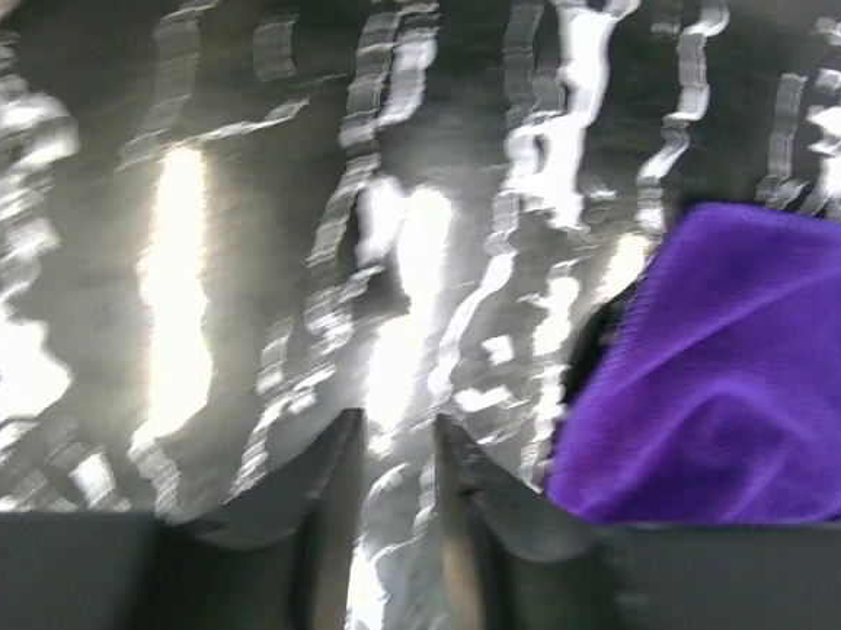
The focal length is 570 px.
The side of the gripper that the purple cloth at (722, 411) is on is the right.
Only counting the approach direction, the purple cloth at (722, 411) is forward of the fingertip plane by 4.6 cm.
